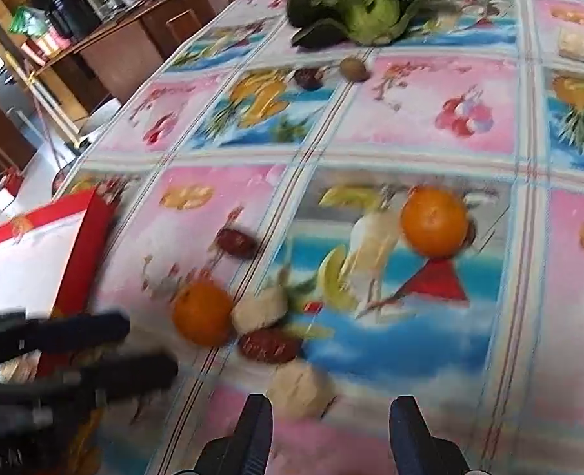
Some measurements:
In terms of distance to the camera, between the spot at pixel (158,10) and the spot at pixel (240,390) the larger belongs to the spot at pixel (158,10).
The distance between the lens and the spot at pixel (304,330) is 7.5in.
The straight-line distance between the spot at pixel (128,125) and the spot at pixel (304,330) is 13.8in.
A string stretched from the spot at pixel (108,221) to the spot at pixel (153,256) would measure 2.9in.
The spot at pixel (108,221) is at a depth of 12.2in.
In the real scene, the spot at pixel (381,296) and the spot at pixel (240,390) are separated by 3.3in, point to point.
The spot at pixel (381,296) has a depth from the camera of 7.4in.
